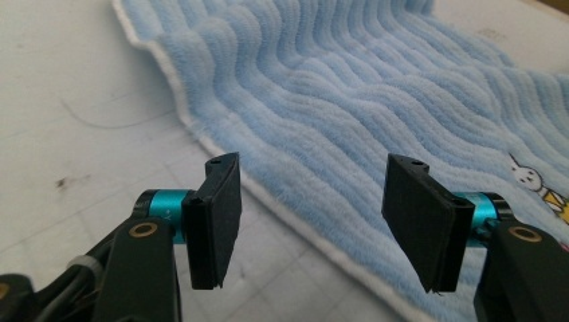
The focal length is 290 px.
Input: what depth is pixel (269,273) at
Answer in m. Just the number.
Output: 0.118
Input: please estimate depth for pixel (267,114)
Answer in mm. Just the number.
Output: 171
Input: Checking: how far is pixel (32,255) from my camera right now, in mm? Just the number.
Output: 109
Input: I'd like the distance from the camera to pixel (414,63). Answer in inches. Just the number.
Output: 9.0
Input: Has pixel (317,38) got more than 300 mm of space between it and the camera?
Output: No
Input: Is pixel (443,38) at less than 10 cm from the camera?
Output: No
